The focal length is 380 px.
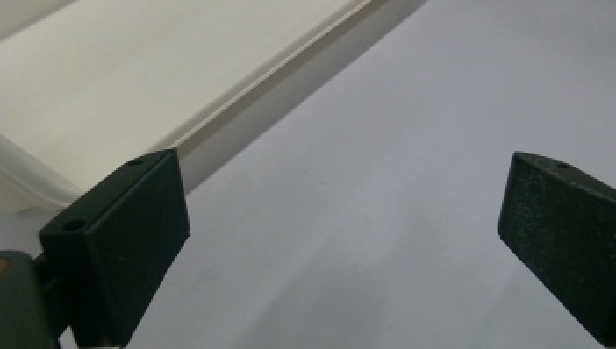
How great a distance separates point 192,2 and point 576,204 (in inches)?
10.08

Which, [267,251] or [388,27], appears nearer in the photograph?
[267,251]

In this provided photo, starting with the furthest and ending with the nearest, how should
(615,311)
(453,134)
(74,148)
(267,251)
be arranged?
(74,148) > (453,134) > (267,251) > (615,311)

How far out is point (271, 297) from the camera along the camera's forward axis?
141 mm

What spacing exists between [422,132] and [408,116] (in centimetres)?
1.1

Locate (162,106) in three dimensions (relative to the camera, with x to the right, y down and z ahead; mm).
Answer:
(-77, -36, 204)

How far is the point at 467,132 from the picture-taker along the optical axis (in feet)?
0.57

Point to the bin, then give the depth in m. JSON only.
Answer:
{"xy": [123, 65], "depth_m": 0.227}

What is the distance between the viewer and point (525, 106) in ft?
0.58

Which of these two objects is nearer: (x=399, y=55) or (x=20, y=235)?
(x=20, y=235)

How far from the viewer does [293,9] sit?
240mm

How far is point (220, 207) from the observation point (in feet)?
0.54

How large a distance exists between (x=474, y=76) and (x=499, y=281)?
0.351 feet

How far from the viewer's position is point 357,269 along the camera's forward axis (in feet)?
0.47

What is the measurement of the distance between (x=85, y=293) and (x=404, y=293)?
10.3 centimetres

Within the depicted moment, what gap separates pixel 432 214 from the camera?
0.15m

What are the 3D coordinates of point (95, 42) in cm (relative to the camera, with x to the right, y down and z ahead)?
(-13.3, -8.3, 24.3)

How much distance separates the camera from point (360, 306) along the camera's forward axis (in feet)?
0.44
